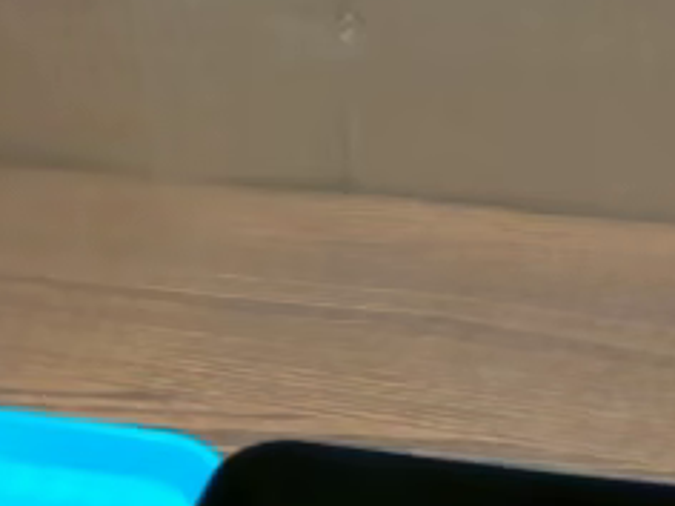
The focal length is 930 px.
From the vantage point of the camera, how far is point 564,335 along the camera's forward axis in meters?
0.485

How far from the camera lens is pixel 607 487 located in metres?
0.316

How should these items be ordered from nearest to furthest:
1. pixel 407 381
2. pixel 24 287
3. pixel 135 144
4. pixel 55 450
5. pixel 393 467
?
pixel 393 467 < pixel 55 450 < pixel 407 381 < pixel 24 287 < pixel 135 144

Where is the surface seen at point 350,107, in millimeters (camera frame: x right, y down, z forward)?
(10, -99, 632)

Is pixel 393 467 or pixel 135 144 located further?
pixel 135 144

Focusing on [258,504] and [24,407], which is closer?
[258,504]

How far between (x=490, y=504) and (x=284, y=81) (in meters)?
0.380

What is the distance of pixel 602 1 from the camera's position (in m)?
0.555

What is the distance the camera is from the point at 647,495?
1.028 ft

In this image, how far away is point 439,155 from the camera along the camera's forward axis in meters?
0.631

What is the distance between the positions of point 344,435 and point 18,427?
0.138 metres

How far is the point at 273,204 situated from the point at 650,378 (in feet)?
0.964

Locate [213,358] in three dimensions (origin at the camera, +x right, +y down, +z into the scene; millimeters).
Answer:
(-61, 53, 474)

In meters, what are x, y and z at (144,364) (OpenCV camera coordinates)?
(-0.095, 0.055, 0.470)

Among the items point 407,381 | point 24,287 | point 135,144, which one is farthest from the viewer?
point 135,144

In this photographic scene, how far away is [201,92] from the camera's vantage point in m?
0.656

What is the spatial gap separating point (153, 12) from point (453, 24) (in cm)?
20.6

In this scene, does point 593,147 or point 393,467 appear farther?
point 593,147

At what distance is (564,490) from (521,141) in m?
0.333

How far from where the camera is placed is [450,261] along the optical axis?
1.848 feet

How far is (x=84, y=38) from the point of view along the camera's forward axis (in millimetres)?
663

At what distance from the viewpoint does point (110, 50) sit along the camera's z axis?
66.1cm

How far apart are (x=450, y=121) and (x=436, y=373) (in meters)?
0.220
